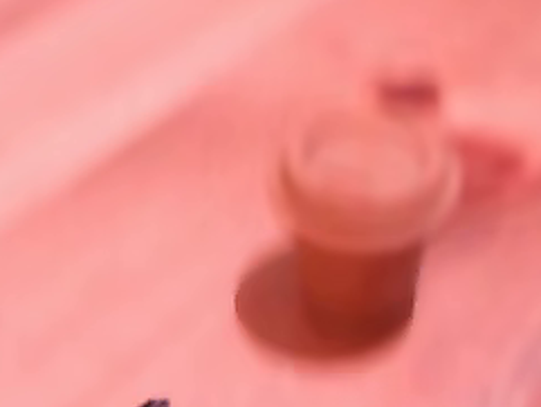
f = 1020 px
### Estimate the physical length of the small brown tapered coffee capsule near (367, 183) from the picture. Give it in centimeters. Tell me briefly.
Around 3.9 cm long.

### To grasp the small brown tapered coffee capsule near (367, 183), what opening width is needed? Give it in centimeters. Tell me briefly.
Approximately 2.3 cm.

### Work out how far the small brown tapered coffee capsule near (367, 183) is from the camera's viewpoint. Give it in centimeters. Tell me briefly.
The depth is 16.0 cm.

